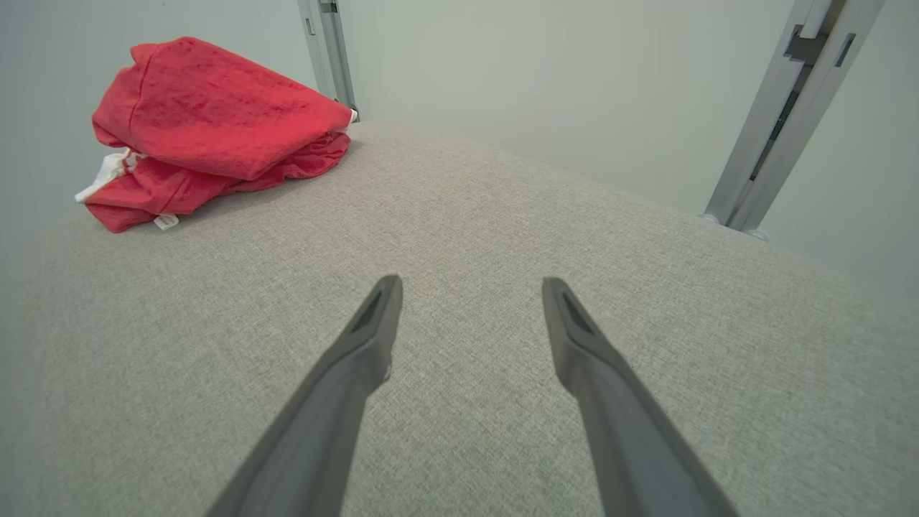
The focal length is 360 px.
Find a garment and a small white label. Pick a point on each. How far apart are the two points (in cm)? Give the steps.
Garment: at (227, 130), depth ≈ 30.1 cm
Small white label: at (167, 220), depth ≈ 30.6 cm
Offset in the image plane ≈ 9.6 cm
Depth offset = 30.6 - 30.1 = 0.5 cm
Distance = √(offset in the image plane² + depth offset²) = √(9.6² + 0.5²) = 9.6 cm
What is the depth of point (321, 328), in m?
0.206
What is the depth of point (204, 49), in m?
0.291
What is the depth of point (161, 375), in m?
0.191
